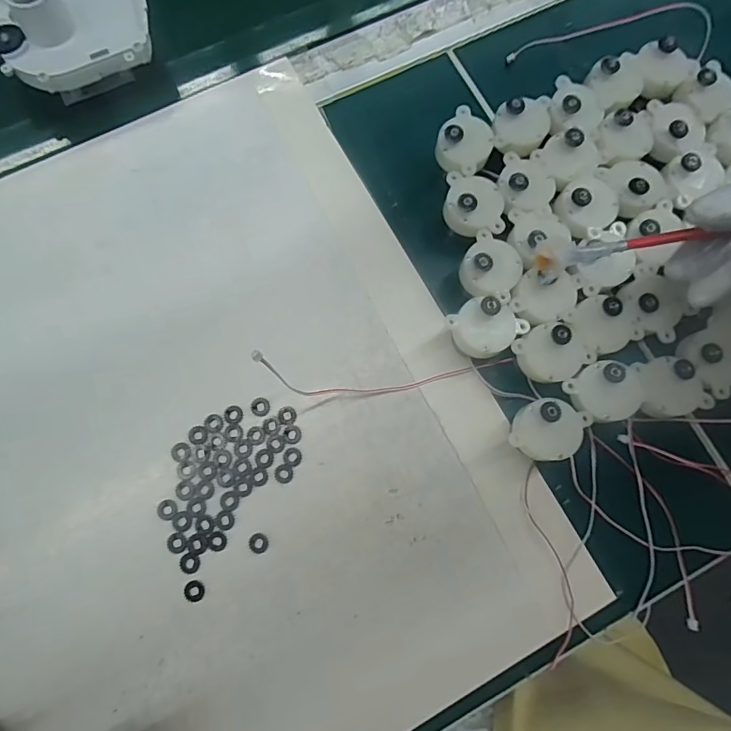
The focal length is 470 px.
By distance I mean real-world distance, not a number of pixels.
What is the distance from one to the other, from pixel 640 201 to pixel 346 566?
261 mm

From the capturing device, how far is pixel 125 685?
0.223 metres

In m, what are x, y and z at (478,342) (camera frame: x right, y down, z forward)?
(0.060, -0.012, 0.256)

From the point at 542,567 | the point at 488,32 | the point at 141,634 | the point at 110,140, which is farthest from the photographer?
the point at 488,32

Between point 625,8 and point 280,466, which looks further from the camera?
point 625,8

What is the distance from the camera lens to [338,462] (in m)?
0.260

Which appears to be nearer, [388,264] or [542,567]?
[542,567]

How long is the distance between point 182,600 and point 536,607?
187 mm

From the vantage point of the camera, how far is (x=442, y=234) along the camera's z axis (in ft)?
0.971

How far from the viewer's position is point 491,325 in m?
0.259

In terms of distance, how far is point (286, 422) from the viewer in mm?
260

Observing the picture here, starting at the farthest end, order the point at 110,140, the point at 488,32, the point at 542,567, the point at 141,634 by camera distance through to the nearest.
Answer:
the point at 488,32 → the point at 110,140 → the point at 542,567 → the point at 141,634

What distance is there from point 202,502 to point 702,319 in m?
0.294

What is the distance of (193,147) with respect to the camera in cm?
29.4

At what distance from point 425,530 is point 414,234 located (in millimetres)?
174

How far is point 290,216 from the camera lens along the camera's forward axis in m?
0.290

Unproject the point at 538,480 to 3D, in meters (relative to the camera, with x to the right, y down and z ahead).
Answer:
(0.096, 0.065, 0.267)

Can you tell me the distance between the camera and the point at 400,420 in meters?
0.269

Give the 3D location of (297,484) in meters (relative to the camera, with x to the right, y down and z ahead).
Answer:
(-0.038, 0.066, 0.254)

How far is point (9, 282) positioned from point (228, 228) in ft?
0.433

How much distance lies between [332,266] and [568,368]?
0.473 feet

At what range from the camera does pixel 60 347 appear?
26.6cm

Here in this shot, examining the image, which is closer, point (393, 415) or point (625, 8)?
point (393, 415)
